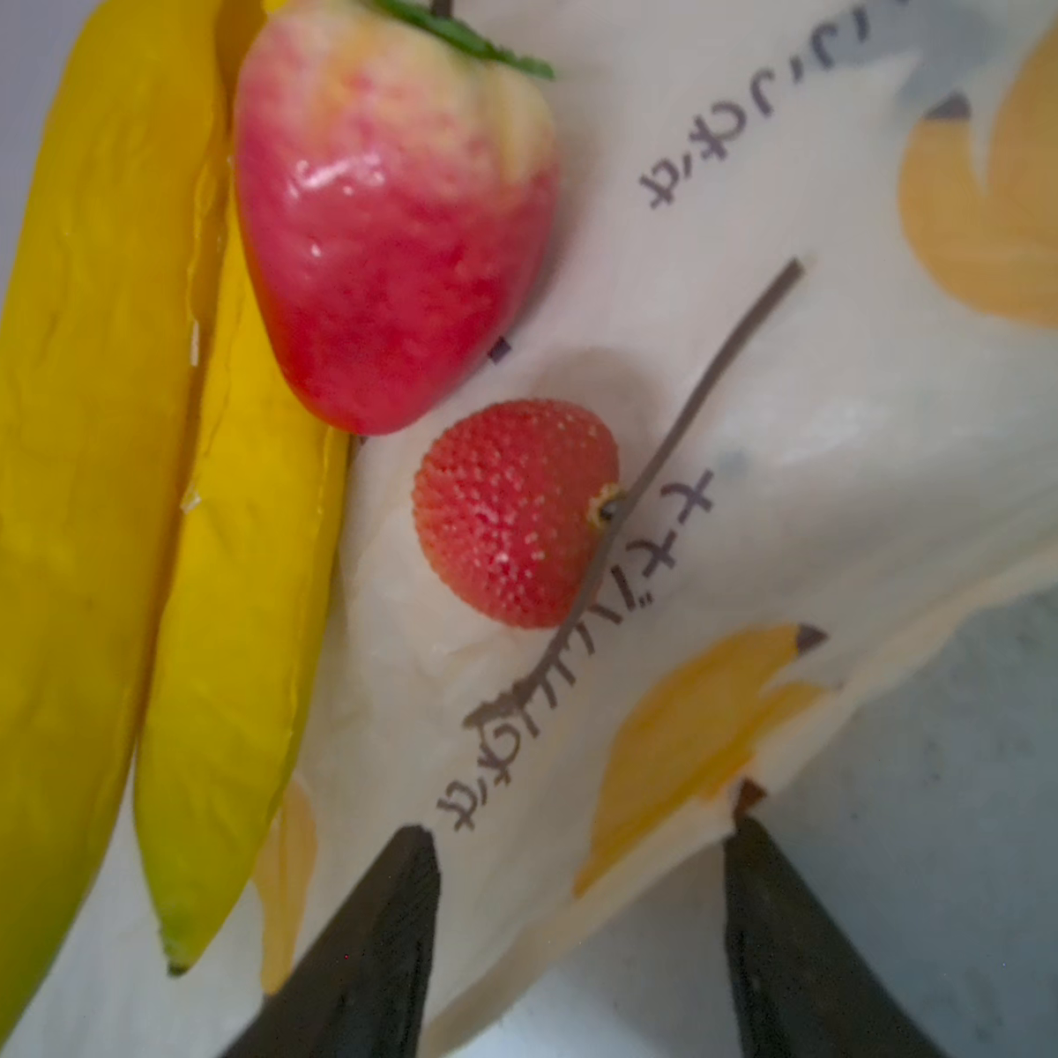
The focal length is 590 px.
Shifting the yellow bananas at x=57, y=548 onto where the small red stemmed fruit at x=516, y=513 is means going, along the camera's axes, 8.7 centimetres to the right, 0.6 centimetres up and 0.9 centimetres back.
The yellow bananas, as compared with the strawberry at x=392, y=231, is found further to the left in the image.
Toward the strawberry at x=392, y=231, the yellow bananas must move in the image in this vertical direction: up.
